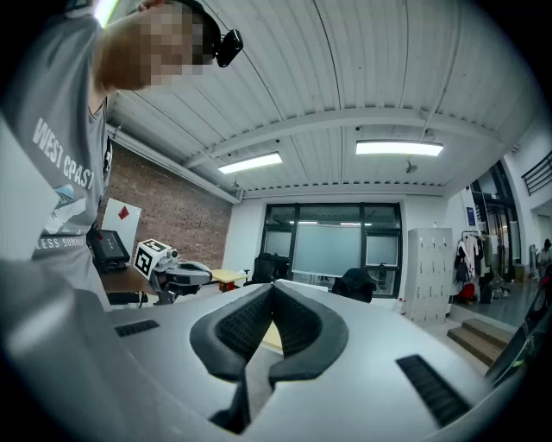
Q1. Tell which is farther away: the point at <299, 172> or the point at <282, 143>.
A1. The point at <299, 172>

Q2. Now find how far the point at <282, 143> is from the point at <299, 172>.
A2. 0.90 meters

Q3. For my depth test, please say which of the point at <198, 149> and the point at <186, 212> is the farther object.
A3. The point at <186, 212>

